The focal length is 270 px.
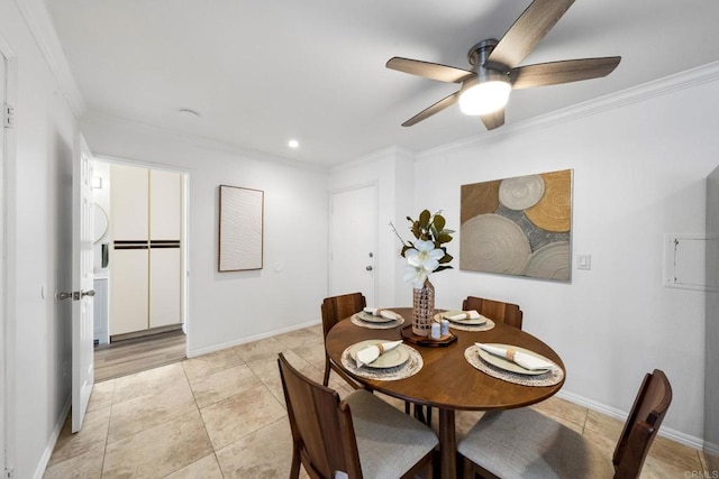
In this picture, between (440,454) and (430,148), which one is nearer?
(440,454)

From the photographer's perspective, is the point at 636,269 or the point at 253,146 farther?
the point at 253,146

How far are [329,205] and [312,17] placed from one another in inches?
110

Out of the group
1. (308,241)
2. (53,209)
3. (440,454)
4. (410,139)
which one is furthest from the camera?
(308,241)

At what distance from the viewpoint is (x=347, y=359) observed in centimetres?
123

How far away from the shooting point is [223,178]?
10.2ft

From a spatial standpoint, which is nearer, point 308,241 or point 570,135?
point 570,135

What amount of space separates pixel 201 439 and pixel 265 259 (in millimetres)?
2028

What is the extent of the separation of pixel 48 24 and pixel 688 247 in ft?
12.6

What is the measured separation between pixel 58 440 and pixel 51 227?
133cm

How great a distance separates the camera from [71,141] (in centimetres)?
212

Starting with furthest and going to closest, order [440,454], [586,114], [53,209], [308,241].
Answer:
1. [308,241]
2. [586,114]
3. [53,209]
4. [440,454]

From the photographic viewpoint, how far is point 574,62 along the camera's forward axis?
3.92 ft

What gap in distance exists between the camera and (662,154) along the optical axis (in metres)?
1.82

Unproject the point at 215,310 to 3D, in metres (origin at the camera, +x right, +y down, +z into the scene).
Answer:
(-1.63, 0.80, 3.05)

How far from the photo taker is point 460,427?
72.9 inches

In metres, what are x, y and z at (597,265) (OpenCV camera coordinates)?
(1.82, 0.20, 2.07)

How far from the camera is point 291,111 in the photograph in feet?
7.48

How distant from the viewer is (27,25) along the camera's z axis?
1.29 metres

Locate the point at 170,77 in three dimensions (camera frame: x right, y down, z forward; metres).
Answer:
(-1.27, -1.09, 1.82)

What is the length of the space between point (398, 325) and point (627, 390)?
1783 mm

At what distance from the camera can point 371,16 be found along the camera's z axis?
51.6 inches

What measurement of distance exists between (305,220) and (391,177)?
1.41 m
